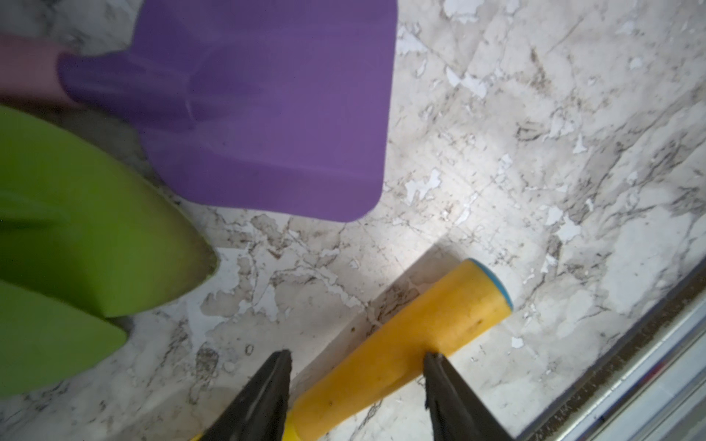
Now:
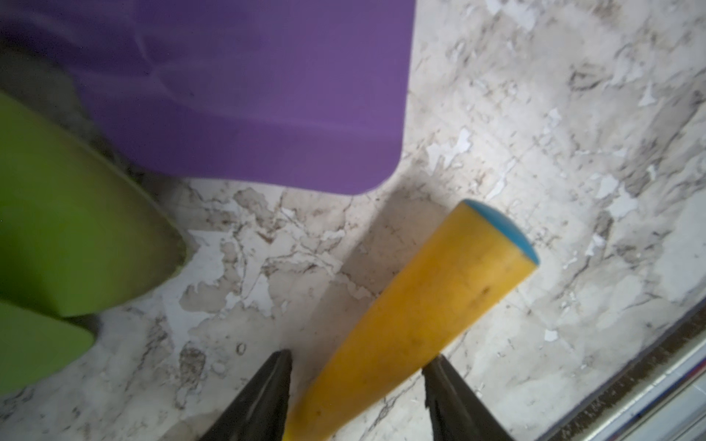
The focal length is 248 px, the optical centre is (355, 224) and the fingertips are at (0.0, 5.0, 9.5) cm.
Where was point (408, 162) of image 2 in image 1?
[391, 195]
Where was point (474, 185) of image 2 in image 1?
[445, 214]
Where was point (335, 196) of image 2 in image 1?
[331, 222]
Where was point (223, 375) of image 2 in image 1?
[232, 373]
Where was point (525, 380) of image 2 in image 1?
[497, 384]
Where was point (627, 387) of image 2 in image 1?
[590, 392]
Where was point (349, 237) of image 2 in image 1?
[342, 255]
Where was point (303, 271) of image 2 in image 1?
[305, 282]
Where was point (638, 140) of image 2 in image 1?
[576, 179]
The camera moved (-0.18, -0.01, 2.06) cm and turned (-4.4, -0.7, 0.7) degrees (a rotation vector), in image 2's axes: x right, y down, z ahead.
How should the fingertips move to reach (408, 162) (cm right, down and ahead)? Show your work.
Same point in image 1: (391, 195)
Lens distortion: small
With the camera's turn undone = (391, 195) rotated by (4.4, 0.7, -0.7) degrees = (394, 175)
Shift in x = 394 - 408 = -14 px
Pixels from centre = 394 - 355 = 39 px
Depth = (focal length * move right - pixels from centre * move ahead) / shift = (248 * (-0.18) - 39 * 2.06) / (-14) = (-44.64 - 80.34) / (-14) = -124.98 / (-14) = 8.9 cm
Right of the camera = (x - centre x) * depth / focal length = (408 - 355) * 8.9 / 248 = 1.9 cm
Down from the camera = (y - centre y) * depth / focal length = (162 - 224) * 8.9 / 248 = -2.2 cm
Offset = (right, down, depth) - fingertips = (1.9, -2.2, 8.9) - (0.0, 5.0, 9.5) = (1.9, -7.2, -0.6) cm
Between the fingers? no
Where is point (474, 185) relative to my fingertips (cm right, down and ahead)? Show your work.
Same point in image 1: (445, 214)
Lens distortion: small
With the camera's turn undone = (445, 214) rotated by (4.4, 0.7, -0.7) degrees = (449, 194)
Shift in x = 449 - 474 = -25 px
Pixels from centre = 449 - 355 = 94 px
Depth = (focal length * move right - pixels from centre * move ahead) / shift = (248 * (-0.18) - 94 * 2.06) / (-25) = (-44.64 - 193.64) / (-25) = -238.28 / (-25) = 9.5 cm
Right of the camera = (x - centre x) * depth / focal length = (474 - 355) * 9.5 / 248 = 4.6 cm
Down from the camera = (y - centre y) * depth / focal length = (185 - 224) * 9.5 / 248 = -1.5 cm
Offset = (right, down, depth) - fingertips = (4.6, -1.5, 9.5) - (0.0, 5.0, 9.5) = (4.6, -6.5, 0.0) cm
Between the fingers? no
